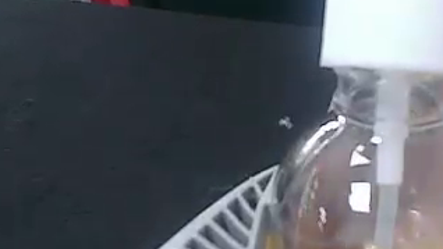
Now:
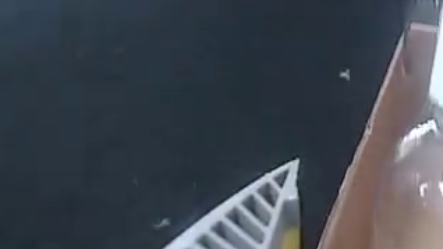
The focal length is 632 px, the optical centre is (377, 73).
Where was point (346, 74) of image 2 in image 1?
[286, 121]
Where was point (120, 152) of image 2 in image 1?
[19, 223]
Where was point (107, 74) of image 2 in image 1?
[13, 128]
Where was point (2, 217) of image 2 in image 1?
out of view
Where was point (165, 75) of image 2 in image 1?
[80, 127]
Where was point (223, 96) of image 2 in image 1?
[147, 149]
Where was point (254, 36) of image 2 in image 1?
[187, 77]
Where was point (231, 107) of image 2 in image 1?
[155, 162]
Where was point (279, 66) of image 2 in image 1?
[213, 110]
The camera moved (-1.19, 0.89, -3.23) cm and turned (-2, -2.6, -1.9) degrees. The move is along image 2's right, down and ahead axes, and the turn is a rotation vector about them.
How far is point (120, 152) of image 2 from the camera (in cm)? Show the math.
Match in image 1: (19, 223)
Lens distortion: small
Without the rotation = (19, 223) rotated by (2, 2.6, 1.9) degrees = (54, 185)
Shift in x = 54 - 120 = -66 px
Pixels from centre = 54 - 377 = -323 px
Depth = (focal length * move right - pixels from centre * move ahead) / shift = (632 * (-1.19) - (-323) * (-3.23)) / (-66) = (-752.08 - 1043.29) / (-66) = -1795.37 / (-66) = 27.2 cm
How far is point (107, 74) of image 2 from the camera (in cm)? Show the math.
Match in image 1: (13, 128)
Lens distortion: small
Without the rotation = (13, 128) rotated by (2, 2.6, 1.9) degrees = (50, 93)
Shift in x = 50 - 107 = -57 px
Pixels from centre = 50 - 377 = -327 px
Depth = (focal length * move right - pixels from centre * move ahead) / shift = (632 * (-1.19) - (-327) * (-3.23)) / (-57) = (-752.08 - 1056.21) / (-57) = -1808.29 / (-57) = 31.7 cm
